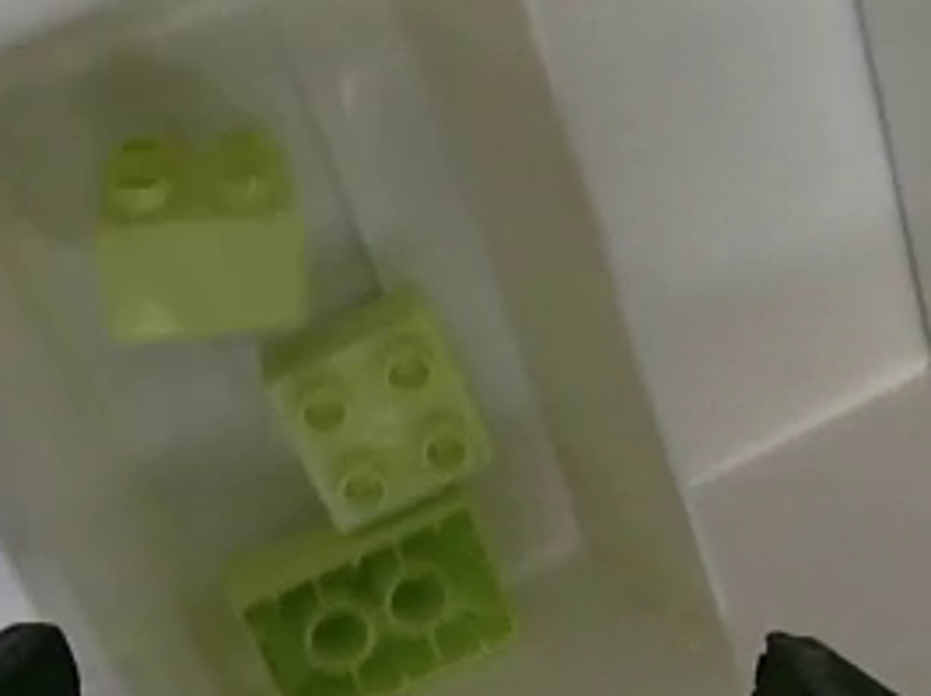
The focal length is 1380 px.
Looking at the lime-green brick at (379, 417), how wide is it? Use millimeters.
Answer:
Approximately 31 mm.
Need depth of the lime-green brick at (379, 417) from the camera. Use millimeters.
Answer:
Approximately 244 mm.
